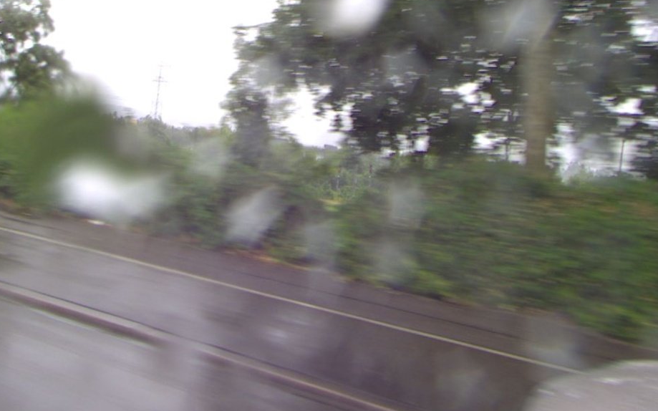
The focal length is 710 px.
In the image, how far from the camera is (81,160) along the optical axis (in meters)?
11.6

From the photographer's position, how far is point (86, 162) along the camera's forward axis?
11656 mm

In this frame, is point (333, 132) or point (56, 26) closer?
point (333, 132)

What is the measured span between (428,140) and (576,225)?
4800 mm

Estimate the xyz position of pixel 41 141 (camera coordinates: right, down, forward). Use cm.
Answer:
(-516, -109, 1210)

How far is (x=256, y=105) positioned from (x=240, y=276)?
9469mm

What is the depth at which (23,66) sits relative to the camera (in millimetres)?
25795

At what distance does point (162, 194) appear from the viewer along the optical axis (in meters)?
10.5

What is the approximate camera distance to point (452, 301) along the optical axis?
29.7 feet

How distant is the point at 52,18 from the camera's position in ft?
79.7

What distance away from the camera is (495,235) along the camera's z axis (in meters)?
9.22

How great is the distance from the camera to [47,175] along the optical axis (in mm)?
11586

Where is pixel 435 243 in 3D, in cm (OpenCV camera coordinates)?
(131, 45, 935)

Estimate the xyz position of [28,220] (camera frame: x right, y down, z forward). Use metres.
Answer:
(-4.61, 0.25, 10.34)

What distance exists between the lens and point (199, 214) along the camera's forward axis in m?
10.3

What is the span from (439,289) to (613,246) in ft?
6.41

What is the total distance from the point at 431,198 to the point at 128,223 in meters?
4.68

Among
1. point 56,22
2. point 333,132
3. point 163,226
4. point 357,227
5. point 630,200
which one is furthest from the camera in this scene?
point 56,22

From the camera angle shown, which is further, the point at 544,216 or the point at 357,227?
the point at 357,227

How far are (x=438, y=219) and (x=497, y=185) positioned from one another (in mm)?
864

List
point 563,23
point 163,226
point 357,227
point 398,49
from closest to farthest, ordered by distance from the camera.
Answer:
point 357,227, point 163,226, point 398,49, point 563,23

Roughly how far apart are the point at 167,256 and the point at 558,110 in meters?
7.39
